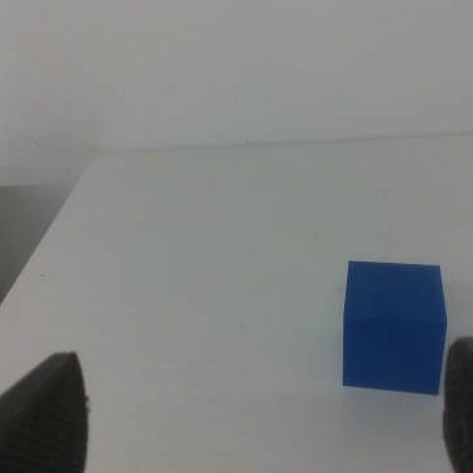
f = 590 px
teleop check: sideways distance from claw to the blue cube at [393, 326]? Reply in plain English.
Centering the tool tip on the blue cube at [393, 326] calls for a sideways translation of 6.9 cm to the right.
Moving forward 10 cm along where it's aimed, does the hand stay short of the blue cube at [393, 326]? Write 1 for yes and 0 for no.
1
